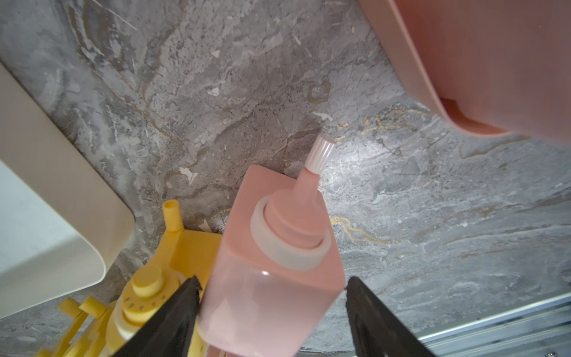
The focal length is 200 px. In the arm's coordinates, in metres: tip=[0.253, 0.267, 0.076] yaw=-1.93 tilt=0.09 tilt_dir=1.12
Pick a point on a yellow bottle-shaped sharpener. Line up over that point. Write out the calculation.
Yellow bottle-shaped sharpener: pixel (145, 290)
Where the gripper would land: (283, 205)
Error right in the image ≈ -0.063 m
Error up in the image ≈ -0.005 m
Image right, in the arm's axes = (cos(yaw), sin(yaw)) = (cos(-1.93), sin(-1.93)) = (-0.352, -0.936)
Image up, in the arm's axes = (-sin(yaw), cos(yaw)) = (0.936, -0.352)
Move = error right × image right + error up × image up = -0.063 × (-0.352, -0.936) + (-0.005) × (0.936, -0.352) = (0.017, 0.061) m
Goal = tip + move = (0.253, 0.267) + (0.017, 0.061) = (0.270, 0.328) m
Length of the move = √(0.017² + 0.061²) = 0.063 m
Lined up before the move (within 0.02 m)? 0.063 ≥ 0.02, so no
